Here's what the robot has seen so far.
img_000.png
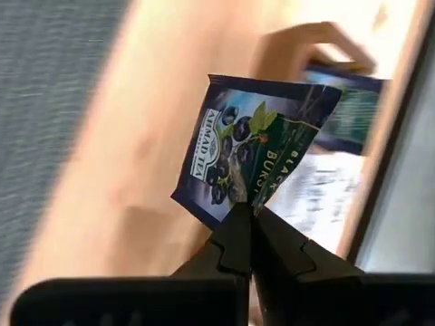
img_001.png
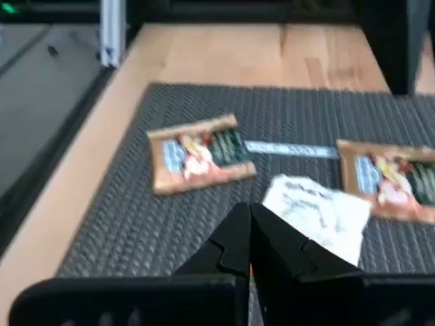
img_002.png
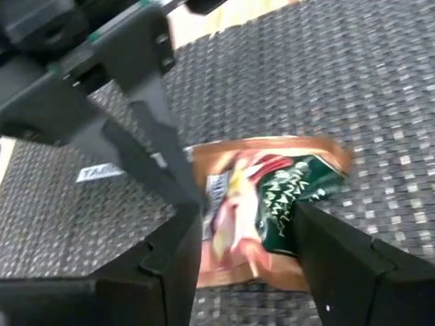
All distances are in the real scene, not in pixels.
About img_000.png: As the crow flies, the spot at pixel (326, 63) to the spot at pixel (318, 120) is 16.5 centimetres.
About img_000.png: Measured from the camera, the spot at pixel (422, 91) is 35.2 centimetres away.
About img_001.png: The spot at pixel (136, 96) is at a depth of 29.8 centimetres.
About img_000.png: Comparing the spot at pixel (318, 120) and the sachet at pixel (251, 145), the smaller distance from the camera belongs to the spot at pixel (318, 120).
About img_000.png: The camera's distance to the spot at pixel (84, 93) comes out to 19.3 centimetres.
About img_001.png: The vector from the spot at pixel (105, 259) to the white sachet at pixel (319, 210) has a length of 14.0 centimetres.
